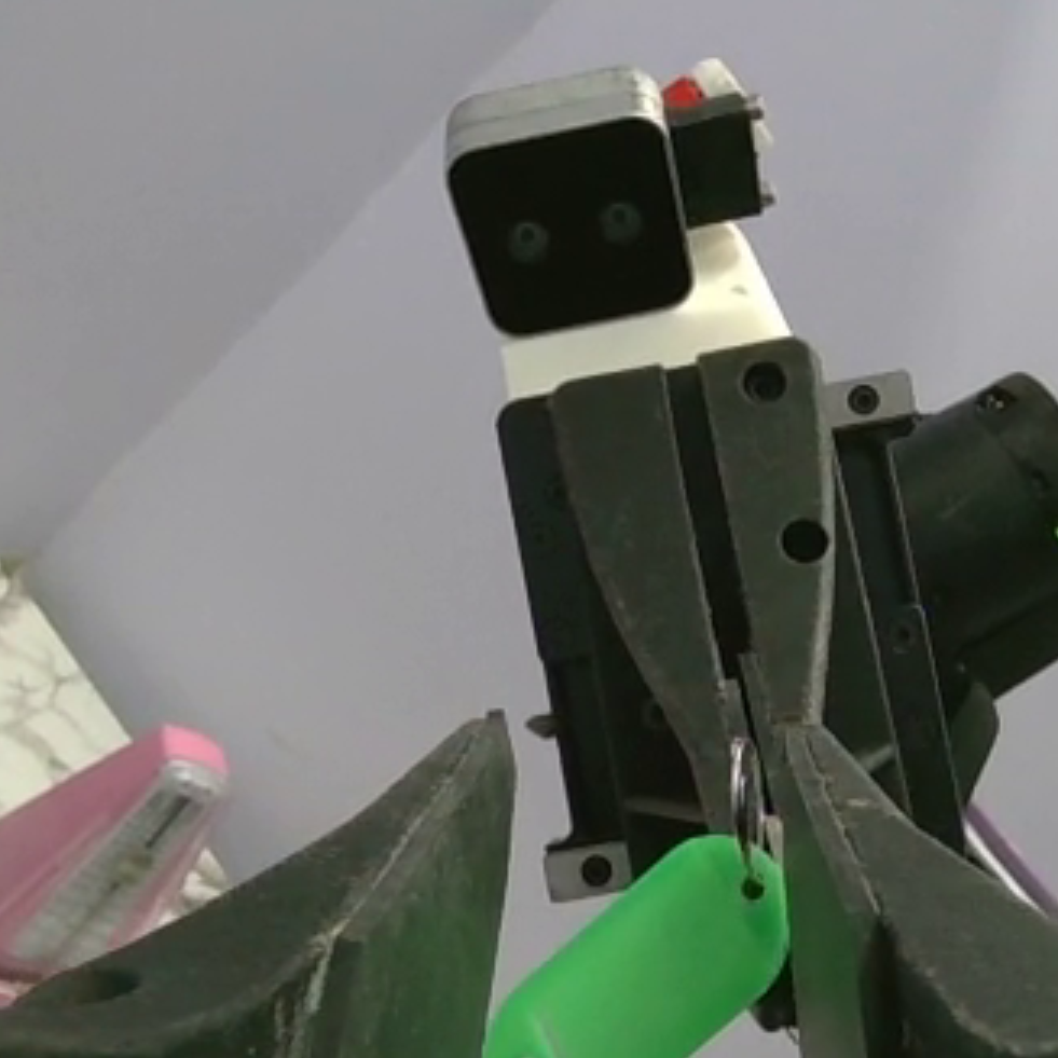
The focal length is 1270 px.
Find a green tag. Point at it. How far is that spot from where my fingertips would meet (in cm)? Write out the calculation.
Where the fingertips would meet: at (643, 754), depth ~ 14.9 cm
Green tag: at (694, 943), depth ~ 15.3 cm
Ahead = object depth - fingertip depth = 15.3 - 14.9 = 0.4 cm
Right of the fingertips ~ 0.6 cm
Down from the fingertips ~ 2.3 cm
Distance = sqrt(ahead**2 + right**2 + down**2) = sqrt(0.4**2 + 0.6**2 + 2.3**2) = 2.4 cm
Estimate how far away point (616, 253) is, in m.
0.243
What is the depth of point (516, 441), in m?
0.236
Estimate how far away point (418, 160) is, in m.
0.947
